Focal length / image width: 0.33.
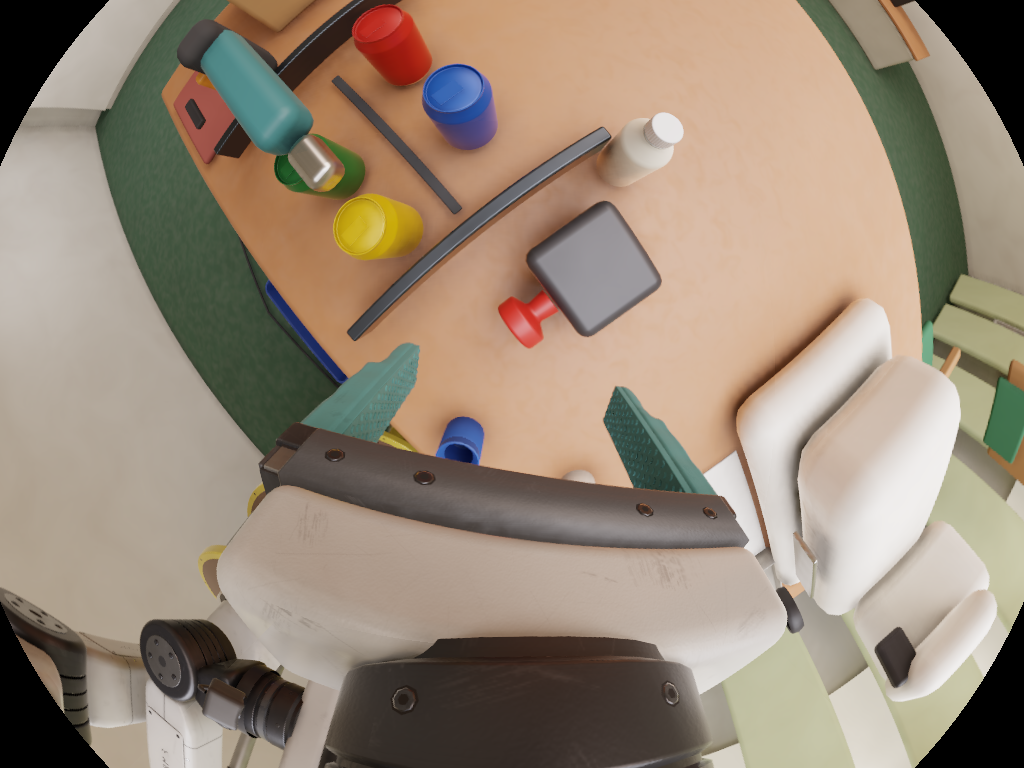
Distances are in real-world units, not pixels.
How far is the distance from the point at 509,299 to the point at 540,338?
0.151 ft

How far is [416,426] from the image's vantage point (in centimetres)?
42.7

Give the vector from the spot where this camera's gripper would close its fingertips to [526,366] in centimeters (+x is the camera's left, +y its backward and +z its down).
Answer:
(-1.5, -20.7, -2.1)

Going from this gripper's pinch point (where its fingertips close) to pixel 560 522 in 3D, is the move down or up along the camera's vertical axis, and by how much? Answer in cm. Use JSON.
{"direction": "down", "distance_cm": 2.7}

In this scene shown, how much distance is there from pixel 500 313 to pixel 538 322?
1.44 inches

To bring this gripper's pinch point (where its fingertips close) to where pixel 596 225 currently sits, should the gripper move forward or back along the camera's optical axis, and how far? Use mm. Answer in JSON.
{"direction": "forward", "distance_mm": 76}

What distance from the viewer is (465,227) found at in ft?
0.891

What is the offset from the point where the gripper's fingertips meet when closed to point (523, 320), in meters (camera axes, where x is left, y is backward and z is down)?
(-0.008, -0.105, -0.056)

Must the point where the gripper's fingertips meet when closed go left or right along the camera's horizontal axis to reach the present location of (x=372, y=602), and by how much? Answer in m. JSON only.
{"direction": "left", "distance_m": 0.022}

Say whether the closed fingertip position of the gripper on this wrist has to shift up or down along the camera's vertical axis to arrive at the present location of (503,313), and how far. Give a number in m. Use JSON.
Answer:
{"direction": "up", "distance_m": 0.064}

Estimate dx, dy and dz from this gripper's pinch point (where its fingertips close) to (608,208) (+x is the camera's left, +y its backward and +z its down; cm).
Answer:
(-8.2, -7.0, -15.3)

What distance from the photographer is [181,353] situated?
1.151m

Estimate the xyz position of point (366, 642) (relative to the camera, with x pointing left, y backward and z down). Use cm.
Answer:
(2.0, -3.3, 3.5)

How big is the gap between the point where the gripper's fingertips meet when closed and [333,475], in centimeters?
13.3

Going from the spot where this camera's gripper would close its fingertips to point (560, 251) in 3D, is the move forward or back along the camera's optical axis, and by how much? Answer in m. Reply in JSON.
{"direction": "forward", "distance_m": 0.086}

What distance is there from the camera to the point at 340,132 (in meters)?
0.282

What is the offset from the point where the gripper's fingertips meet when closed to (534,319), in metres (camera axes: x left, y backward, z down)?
(-0.019, -0.116, -0.059)

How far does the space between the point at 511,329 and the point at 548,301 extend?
43 mm

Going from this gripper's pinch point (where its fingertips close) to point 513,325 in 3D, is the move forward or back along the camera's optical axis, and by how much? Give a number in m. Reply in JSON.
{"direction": "forward", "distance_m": 0.107}

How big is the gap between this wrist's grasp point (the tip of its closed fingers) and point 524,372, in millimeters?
210
